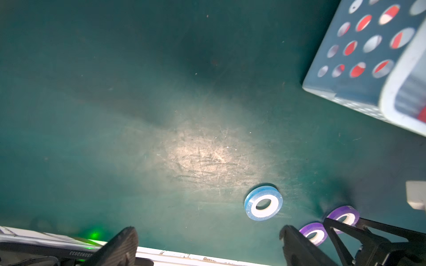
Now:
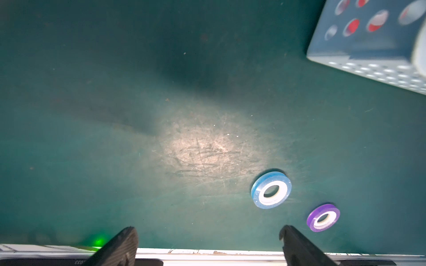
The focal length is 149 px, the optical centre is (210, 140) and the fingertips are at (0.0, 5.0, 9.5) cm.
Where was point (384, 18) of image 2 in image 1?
[362, 69]
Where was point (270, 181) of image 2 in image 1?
[263, 194]
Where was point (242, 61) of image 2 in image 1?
[246, 84]
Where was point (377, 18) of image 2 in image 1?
[358, 67]
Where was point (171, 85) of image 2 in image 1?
[182, 98]
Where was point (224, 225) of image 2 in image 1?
[216, 232]
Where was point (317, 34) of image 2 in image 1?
[312, 70]
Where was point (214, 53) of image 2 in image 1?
[222, 76]
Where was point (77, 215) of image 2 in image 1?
[80, 207]
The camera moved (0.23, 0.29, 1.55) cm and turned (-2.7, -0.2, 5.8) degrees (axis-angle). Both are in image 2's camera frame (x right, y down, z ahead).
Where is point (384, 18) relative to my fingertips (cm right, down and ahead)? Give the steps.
Match in image 1: (362, 69)
Lens distortion: small
Corrected for the turn = (362, 69) rotated by (2.7, 0.2, -5.8) degrees = (359, 44)
Parallax in y = 44 - 18 = 26 px
Pixels from centre = 44 - 140 = -96 px
Depth = (focal length * move down - pixels from centre * move ahead) / parallax = (149 * 0.29 - (-96) * 1.55) / 26 = (43.21 - (-148.8)) / 26 = 192.01 / 26 = 7.4 cm
Right of the camera ~ 8.6 cm
Down from the camera ~ -5.6 cm
From the fingertips = (right, down, depth) - fingertips = (8.6, -5.6, 7.4) - (0.0, 5.0, 9.5) = (8.6, -10.6, -2.1) cm
Between the fingers? no
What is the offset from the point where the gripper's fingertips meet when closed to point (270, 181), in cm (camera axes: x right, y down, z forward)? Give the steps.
Match in image 1: (263, 194)
Lens distortion: small
Corrected for the turn = (263, 194) rotated by (2.7, 0.2, -5.8) degrees = (268, 181)
Parallax in x = 268 - 270 = -2 px, too small to triangulate
Estimated depth ~ 19.0 cm
Right of the camera ~ 7.6 cm
Down from the camera ~ 4.9 cm
From the fingertips = (right, down, depth) - fingertips = (7.6, 4.9, 19.0) - (0.0, 5.0, 9.5) = (7.6, -0.1, 9.5) cm
Between the fingers? no
